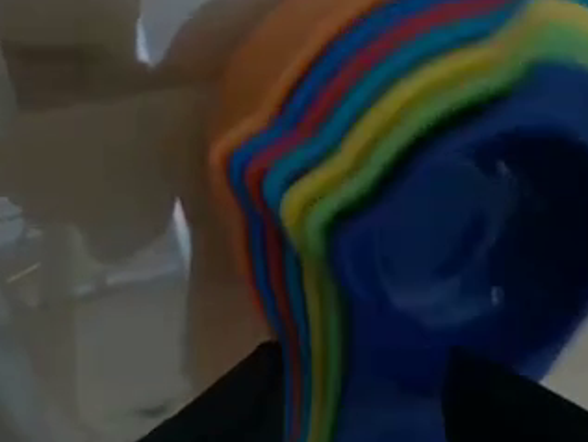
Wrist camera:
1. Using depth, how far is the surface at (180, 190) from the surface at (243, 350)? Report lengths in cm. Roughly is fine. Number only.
5
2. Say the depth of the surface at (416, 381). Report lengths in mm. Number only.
104
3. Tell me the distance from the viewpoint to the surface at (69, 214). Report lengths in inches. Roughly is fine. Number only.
6
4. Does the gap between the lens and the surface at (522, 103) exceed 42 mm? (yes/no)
Yes
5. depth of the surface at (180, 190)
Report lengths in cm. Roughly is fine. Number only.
16
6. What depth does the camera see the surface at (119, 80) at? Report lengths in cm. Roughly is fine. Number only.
14
